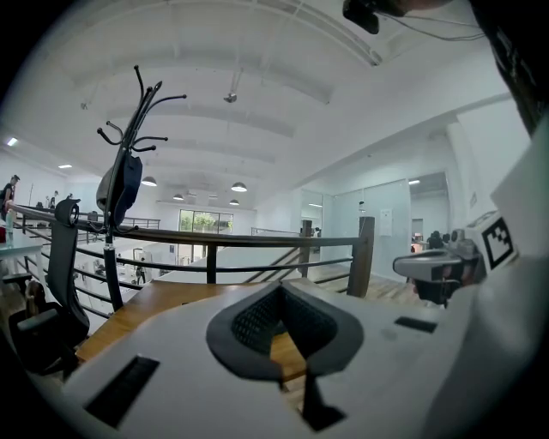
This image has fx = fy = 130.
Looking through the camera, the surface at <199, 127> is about 307.2 centimetres away.
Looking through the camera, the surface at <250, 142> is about 392.0 centimetres away.
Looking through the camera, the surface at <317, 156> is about 248.6 centimetres away.
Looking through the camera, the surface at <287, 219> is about 380.9 centimetres away.
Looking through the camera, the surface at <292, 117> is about 293.2 centimetres away.
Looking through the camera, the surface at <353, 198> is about 379.7 centimetres away.
